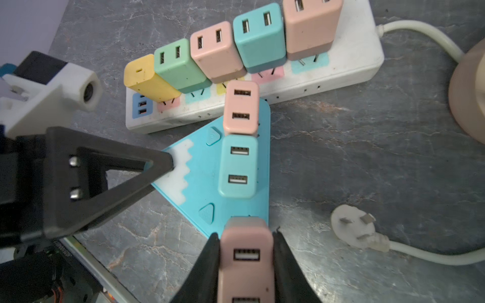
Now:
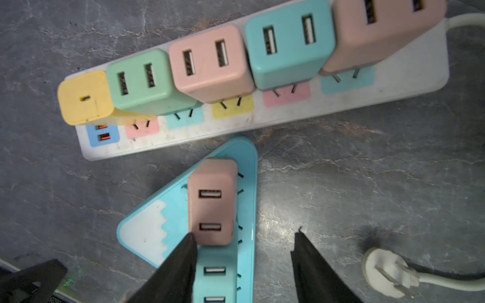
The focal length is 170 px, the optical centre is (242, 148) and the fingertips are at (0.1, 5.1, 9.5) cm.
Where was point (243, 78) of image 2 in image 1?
[232, 51]
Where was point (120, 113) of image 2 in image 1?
[157, 78]
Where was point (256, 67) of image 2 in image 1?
[238, 41]
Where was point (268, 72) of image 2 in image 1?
[245, 44]
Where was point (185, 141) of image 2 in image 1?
[195, 112]
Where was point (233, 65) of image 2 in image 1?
[224, 40]
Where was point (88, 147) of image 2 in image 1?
[130, 118]
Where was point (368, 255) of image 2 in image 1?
[335, 209]
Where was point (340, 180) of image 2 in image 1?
[314, 148]
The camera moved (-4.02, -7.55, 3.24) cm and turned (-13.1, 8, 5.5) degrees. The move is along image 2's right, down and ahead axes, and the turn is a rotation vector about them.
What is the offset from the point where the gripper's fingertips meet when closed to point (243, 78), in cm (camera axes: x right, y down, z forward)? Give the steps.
Match in image 1: (232, 51)
Lens distortion: small, but non-square pixels can throw off triangulation
Estimated depth ≈ 9.4 cm
Right of the camera ≈ 0.1 cm
Down from the camera ≈ -3.6 cm
From the fingertips = (right, down, depth) − fingertips = (0.1, -3.6, 9.4) − (0.1, 5.1, 9.5) = (0.0, -8.7, -0.1) cm
Between the fingers? no
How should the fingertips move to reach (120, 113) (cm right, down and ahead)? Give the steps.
Match in image 1: (157, 78)
Lens distortion: small, but non-square pixels can throw off triangulation
Estimated depth ≈ 11.1 cm
Right of the camera ≈ -8.0 cm
Down from the camera ≈ -2.1 cm
From the fingertips = (right, down, depth) − fingertips = (-8.0, -2.1, 11.1) − (0.1, 5.1, 9.5) = (-8.1, -7.2, 1.6) cm
Between the fingers? no
